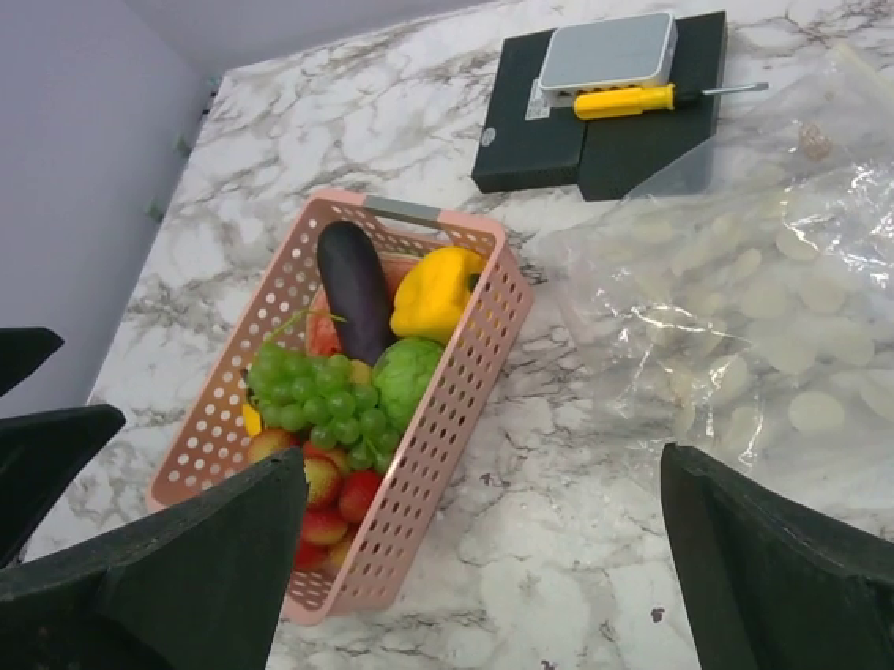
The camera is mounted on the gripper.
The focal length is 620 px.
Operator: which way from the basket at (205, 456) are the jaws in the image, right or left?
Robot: right
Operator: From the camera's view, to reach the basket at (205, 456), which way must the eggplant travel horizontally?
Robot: left
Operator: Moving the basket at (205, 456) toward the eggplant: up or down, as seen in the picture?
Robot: up
